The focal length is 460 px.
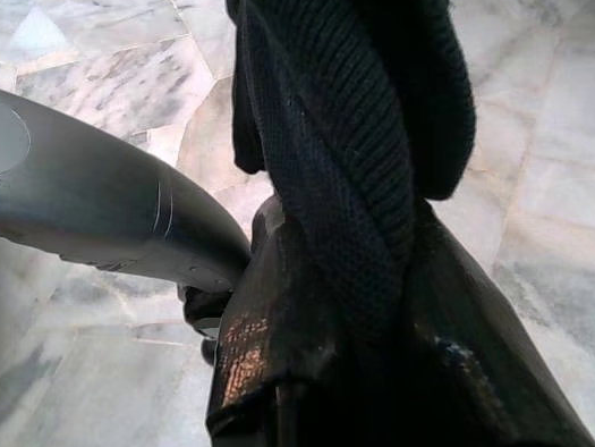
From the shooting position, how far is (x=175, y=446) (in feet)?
2.565

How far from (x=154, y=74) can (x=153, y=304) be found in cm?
61.7

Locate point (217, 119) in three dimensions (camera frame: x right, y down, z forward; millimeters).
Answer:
(-192, -246, 1066)

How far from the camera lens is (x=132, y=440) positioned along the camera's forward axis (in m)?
0.795

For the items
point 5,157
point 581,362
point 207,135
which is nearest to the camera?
point 5,157

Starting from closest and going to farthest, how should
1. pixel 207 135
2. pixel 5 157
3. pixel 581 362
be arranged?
pixel 5 157 < pixel 581 362 < pixel 207 135

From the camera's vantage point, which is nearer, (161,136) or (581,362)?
(581,362)

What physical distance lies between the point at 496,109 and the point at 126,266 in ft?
3.104

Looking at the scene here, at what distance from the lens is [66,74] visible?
1.202 meters

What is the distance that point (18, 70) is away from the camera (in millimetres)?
1228

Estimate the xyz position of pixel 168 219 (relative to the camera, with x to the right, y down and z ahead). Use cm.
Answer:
(-9.6, -0.3, 33.5)

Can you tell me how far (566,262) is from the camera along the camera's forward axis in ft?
2.815

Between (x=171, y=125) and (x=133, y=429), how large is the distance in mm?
660

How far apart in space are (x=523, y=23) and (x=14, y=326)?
1.381 meters

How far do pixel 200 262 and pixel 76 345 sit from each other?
0.650 metres

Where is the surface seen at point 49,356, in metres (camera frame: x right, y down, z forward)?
(-0.490, 0.263, 0.885)

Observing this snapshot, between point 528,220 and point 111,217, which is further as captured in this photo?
point 528,220

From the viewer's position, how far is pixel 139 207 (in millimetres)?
315

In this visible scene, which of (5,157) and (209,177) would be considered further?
(209,177)

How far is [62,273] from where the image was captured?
96.0cm

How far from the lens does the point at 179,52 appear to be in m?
1.199

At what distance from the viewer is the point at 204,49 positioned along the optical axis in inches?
47.23

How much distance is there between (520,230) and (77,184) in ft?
2.751
